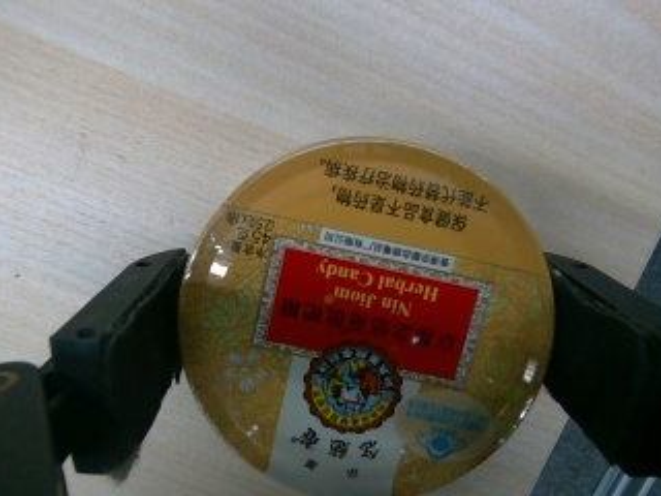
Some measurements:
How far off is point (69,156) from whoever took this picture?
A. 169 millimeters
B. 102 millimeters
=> B.
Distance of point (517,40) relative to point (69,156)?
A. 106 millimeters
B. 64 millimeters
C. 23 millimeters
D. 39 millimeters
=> A.
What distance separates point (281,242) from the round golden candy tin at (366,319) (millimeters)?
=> 18 millimeters.
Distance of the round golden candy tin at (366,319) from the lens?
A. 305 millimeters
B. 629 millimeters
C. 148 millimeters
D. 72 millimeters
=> D.
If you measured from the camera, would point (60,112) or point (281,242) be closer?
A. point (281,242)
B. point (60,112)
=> A.
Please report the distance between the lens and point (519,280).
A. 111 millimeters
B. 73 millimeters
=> B.
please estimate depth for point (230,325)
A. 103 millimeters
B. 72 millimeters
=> B.
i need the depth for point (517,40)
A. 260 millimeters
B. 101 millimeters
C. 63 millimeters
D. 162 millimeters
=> B.
